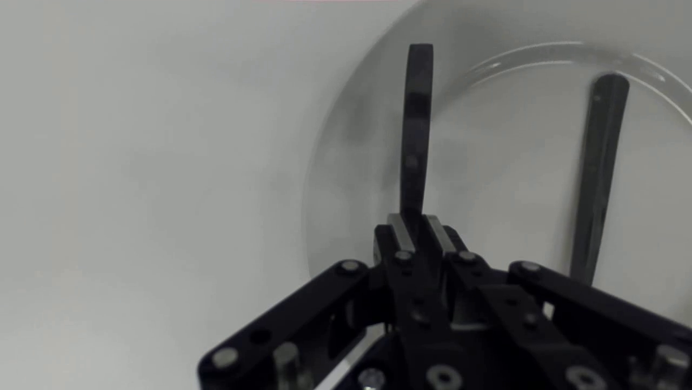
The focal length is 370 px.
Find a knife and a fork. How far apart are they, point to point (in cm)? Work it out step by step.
Knife: at (416, 129), depth ≈ 16.8 cm
Fork: at (596, 178), depth ≈ 19.3 cm
Difference across the image ≈ 10.1 cm
Depth difference = 19.3 - 16.8 = 2.5 cm
Total distance = √(difference across the image² + depth difference²) = √(10.1² + 2.5²) = 10.4 cm
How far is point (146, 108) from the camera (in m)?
0.218
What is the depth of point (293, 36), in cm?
20.6
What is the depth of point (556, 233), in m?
0.199
